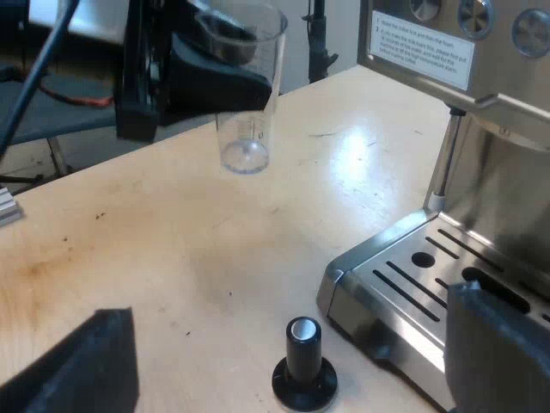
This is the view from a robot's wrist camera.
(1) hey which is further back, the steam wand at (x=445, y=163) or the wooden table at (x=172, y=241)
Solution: The wooden table, by depth.
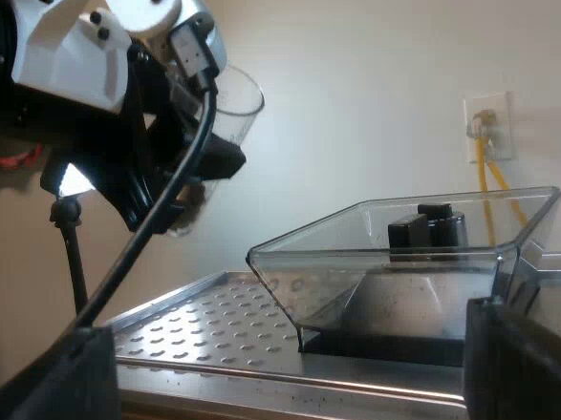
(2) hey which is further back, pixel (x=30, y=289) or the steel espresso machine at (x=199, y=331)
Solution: Pixel (x=30, y=289), by depth.
